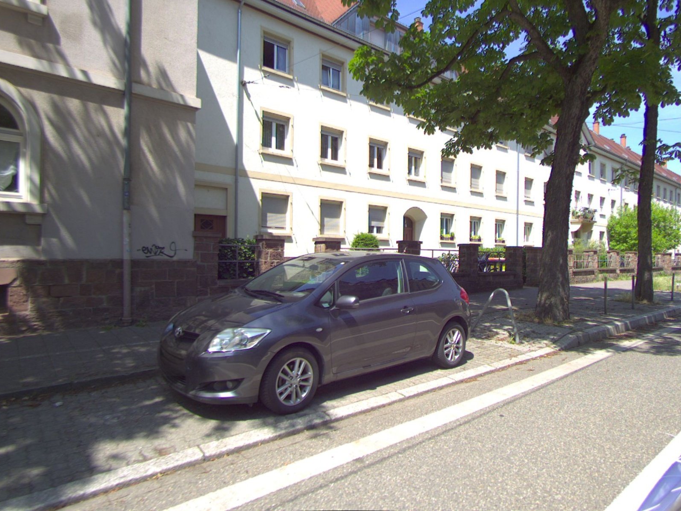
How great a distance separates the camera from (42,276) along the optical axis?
266 inches

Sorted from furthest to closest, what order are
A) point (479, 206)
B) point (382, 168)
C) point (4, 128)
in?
point (479, 206) → point (382, 168) → point (4, 128)

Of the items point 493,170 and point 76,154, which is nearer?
point 76,154

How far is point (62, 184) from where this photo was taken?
22.8 feet

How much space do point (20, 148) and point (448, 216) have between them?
1985 cm

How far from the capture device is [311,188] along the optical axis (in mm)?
17310

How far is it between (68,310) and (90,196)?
1.84 meters

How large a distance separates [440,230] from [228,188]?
12.1 m

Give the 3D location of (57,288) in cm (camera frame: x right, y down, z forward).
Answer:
(-453, 50, 689)

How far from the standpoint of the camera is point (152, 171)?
781 centimetres

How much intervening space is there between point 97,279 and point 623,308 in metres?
12.3

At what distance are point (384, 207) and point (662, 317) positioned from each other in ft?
39.0

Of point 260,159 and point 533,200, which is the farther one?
point 533,200

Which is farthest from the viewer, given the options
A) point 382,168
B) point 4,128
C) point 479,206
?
point 479,206

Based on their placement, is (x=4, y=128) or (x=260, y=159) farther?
(x=260, y=159)

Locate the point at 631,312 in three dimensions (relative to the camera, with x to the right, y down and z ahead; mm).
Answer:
(7106, 1338, 10169)

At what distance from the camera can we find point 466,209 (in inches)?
945

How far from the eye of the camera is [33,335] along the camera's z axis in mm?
6421

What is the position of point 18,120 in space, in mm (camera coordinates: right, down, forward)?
(-4993, -2016, 6644)

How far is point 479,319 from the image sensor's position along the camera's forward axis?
27.1ft

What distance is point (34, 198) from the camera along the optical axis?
22.0 feet

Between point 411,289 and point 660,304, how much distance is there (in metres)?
10.7

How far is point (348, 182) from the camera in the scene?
729 inches
